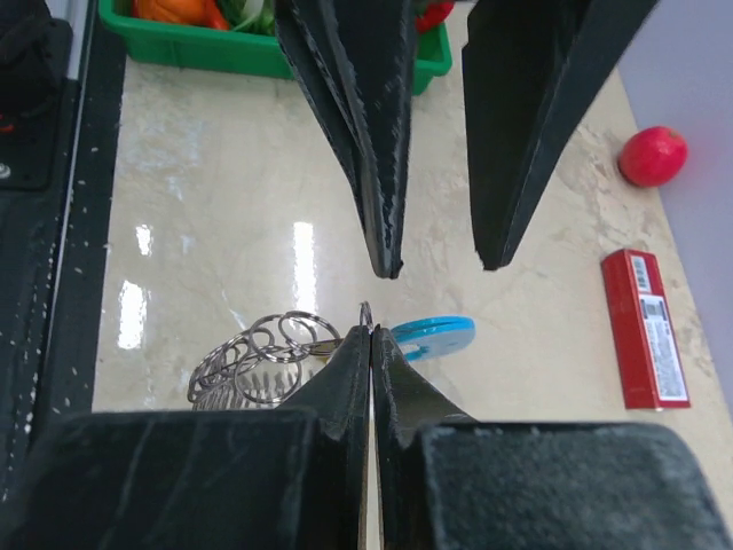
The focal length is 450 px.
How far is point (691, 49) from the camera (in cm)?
60.7
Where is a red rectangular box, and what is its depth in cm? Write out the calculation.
Position in the image: (653, 377)
Opposite edges: (627, 250), (658, 408)
Size in the image = √((658 − 627)² + (408 − 250)²) = 161 px
Physical size ≈ 18.4 cm
Depth = focal length × physical size / size in the image = 450 × 18.4 / 161 = 51.4 cm
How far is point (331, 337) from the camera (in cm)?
44.7
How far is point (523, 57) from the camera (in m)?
0.100
